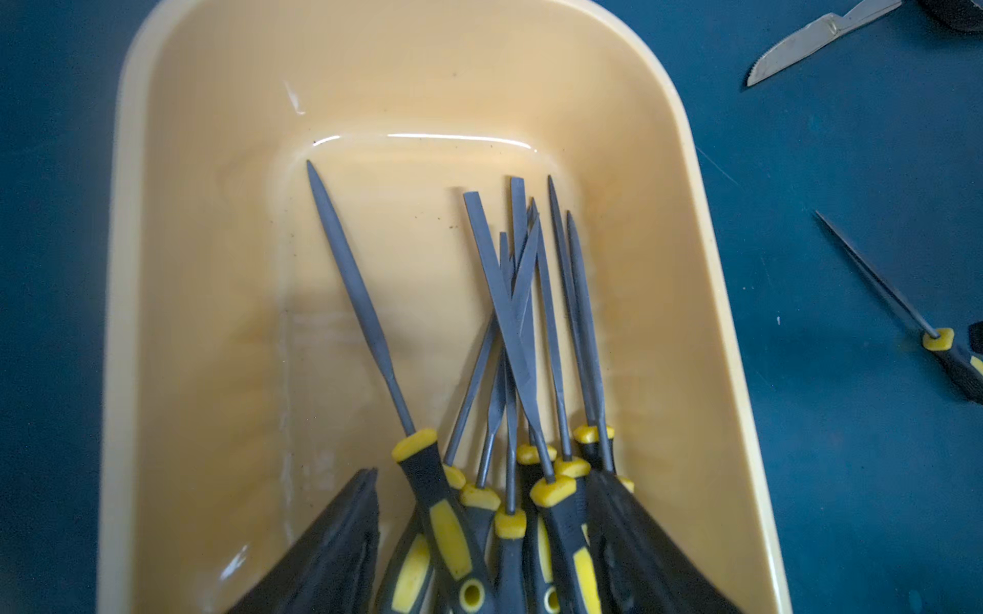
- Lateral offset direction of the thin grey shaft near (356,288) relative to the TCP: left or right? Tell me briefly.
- Hmm, left.
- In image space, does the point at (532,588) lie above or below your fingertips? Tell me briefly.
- The point at (532,588) appears below the fingertips in the photo.
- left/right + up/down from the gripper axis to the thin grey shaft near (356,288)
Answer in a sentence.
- It's 0.053 m left and 0.028 m up in the gripper's frame.
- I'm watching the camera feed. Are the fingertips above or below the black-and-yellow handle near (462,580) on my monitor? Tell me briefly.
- In the frame, the fingertips are above the black-and-yellow handle near (462,580).
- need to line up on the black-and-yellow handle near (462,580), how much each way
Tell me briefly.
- About 0.008 m left and 0.043 m down.
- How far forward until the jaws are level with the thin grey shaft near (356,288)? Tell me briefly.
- Around 0.065 m forward.
